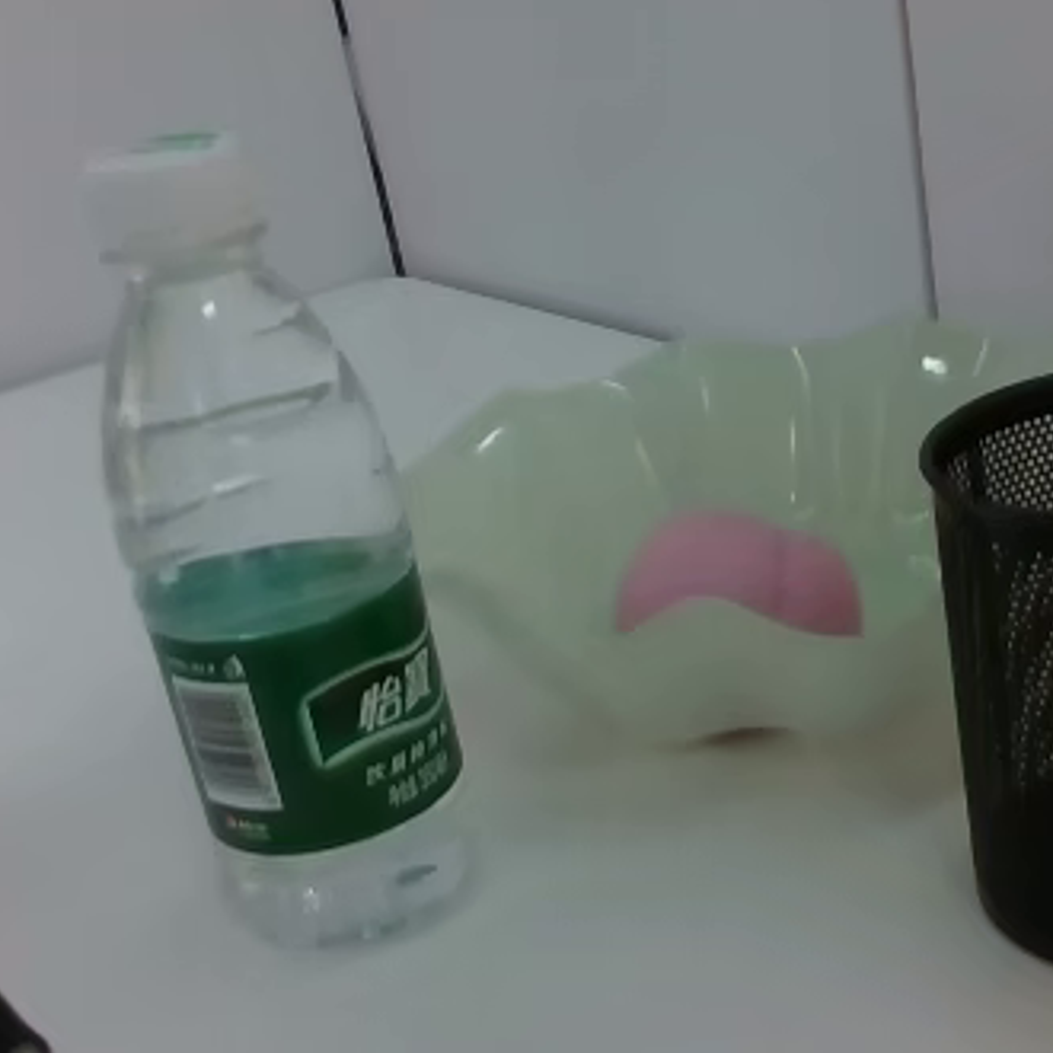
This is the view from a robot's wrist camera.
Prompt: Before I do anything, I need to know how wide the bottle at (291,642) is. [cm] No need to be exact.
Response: 6 centimeters wide.

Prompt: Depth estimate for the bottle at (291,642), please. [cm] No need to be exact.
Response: Depth: 41 centimeters.

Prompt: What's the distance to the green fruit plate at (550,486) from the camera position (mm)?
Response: Around 588 millimeters.

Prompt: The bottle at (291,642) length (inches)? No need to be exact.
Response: I'd guess 7 inches.

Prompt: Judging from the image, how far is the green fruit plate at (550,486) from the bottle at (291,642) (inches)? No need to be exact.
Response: Close to 7 inches.

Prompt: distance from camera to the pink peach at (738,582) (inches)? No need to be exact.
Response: Around 19 inches.

